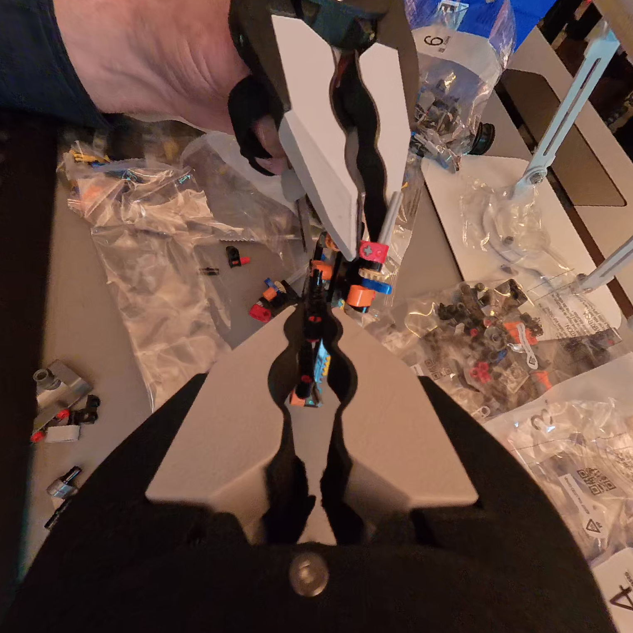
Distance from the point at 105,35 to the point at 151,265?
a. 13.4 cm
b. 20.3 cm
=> a
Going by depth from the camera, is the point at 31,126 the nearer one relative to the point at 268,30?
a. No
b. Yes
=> a
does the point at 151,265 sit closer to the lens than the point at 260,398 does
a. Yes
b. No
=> b
